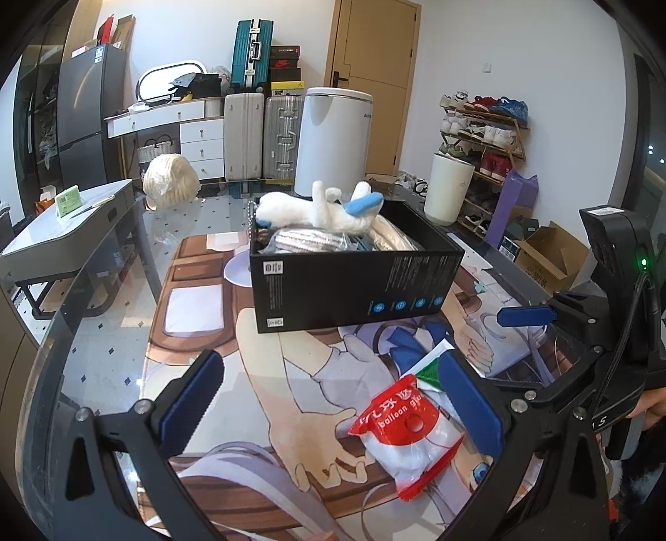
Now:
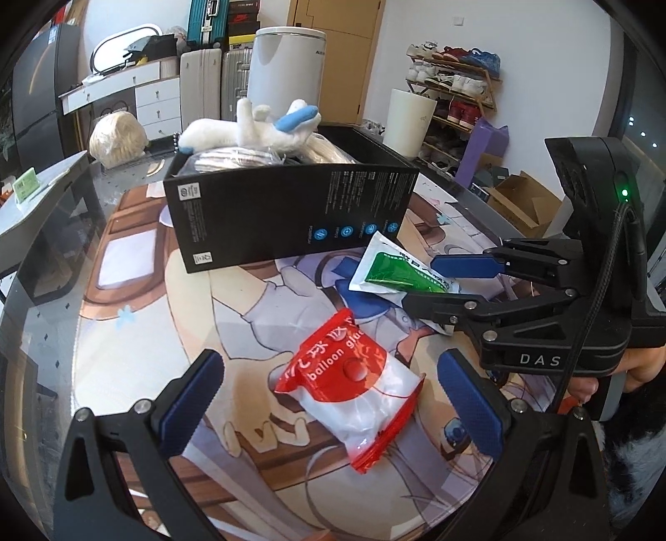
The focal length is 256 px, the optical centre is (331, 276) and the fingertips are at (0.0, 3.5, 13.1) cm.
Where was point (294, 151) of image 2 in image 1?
[360, 233]
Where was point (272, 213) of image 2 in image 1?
[341, 290]
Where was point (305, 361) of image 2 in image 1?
[378, 412]
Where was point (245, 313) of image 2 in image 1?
[314, 374]
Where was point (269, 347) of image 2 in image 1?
[336, 404]
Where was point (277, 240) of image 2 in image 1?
[341, 311]
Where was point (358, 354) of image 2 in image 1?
[418, 412]
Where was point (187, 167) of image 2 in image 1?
[270, 244]
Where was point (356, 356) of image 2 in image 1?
[416, 412]
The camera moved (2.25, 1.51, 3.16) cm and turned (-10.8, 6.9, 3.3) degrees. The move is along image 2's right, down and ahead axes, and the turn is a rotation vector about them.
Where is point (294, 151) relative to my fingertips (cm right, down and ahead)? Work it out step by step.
Match in image 1: (360, 233)
Lens distortion: too large to triangulate
Estimated depth: about 16.1 cm
Right of the camera: about -2.6 cm
Down from the camera: about -8.7 cm
Offset = (right, down, depth) - fingertips = (-2.6, -8.7, 16.1) - (0.0, 3.5, 13.1) = (-2.6, -12.2, 3.0) cm
Between the fingers? no
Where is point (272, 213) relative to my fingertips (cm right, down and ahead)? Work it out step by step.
Match in image 1: (341, 290)
Lens distortion: too large to triangulate
Estimated depth: about 15.9 cm
Right of the camera: about -3.9 cm
Down from the camera: about -4.1 cm
Offset = (right, down, depth) - fingertips = (-3.9, -4.1, 15.9) - (0.0, 3.5, 13.1) = (-3.9, -7.6, 2.8) cm
Between the fingers? no
